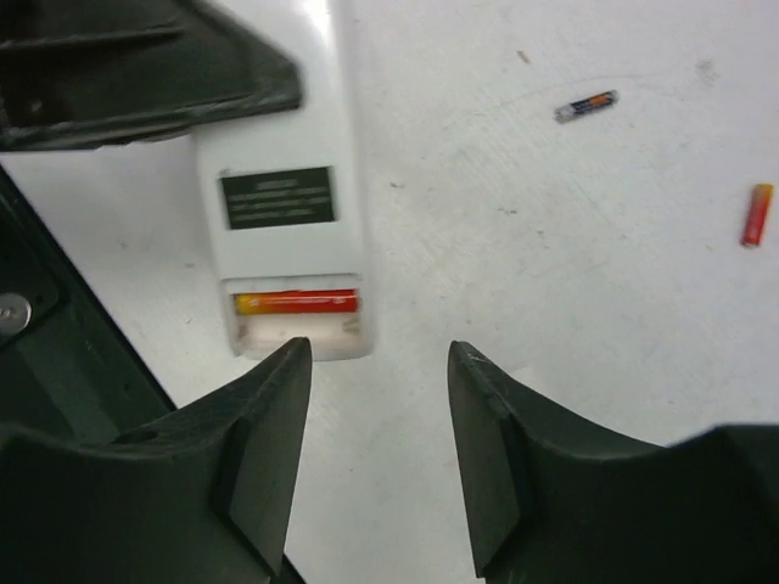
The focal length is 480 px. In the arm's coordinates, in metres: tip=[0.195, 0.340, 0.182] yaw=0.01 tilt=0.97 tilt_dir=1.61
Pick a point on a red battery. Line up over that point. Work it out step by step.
Red battery: pixel (763, 191)
Where the gripper would land: (391, 344)
Error right in the image ≈ 0.254 m
Error up in the image ≈ 0.105 m
Image right, in the arm's axes = (cos(yaw), sin(yaw)) = (cos(0.01), sin(0.01)) = (1.000, 0.010)
Image up, in the arm's axes = (-sin(yaw), cos(yaw)) = (-0.010, 1.000)
Move = error right × image right + error up × image up = 0.254 × (1.000, 0.010) + 0.105 × (-0.010, 1.000) = (0.253, 0.108) m
Target = tip + move = (0.195, 0.340) + (0.253, 0.108) = (0.448, 0.448) m
Distance to move = √(0.253² + 0.108²) = 0.275 m
Lined up before moving (within 0.02 m)? 0.275 ≥ 0.02, so no
